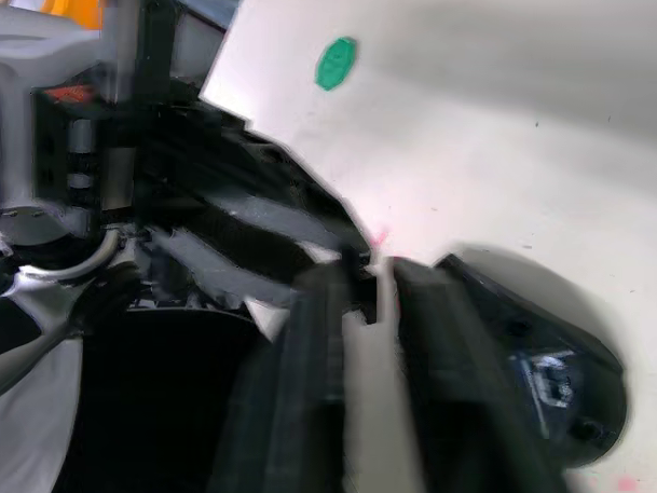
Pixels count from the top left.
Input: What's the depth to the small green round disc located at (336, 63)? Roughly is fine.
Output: 36 centimetres.
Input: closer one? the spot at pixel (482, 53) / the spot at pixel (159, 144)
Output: The spot at pixel (159, 144).
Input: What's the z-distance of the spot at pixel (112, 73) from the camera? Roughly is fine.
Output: 11 centimetres.
